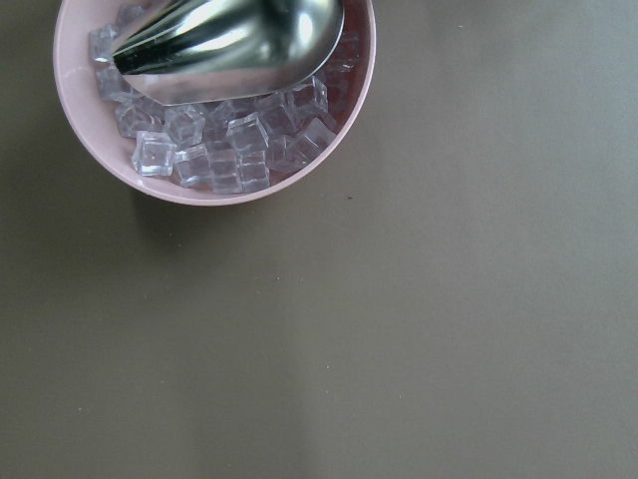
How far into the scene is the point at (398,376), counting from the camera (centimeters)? 35.1
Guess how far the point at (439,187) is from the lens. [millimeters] 358
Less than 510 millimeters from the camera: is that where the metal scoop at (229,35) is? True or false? True
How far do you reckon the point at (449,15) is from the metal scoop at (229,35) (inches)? 7.5
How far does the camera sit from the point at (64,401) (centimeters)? 36.5
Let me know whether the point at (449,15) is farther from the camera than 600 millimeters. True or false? False
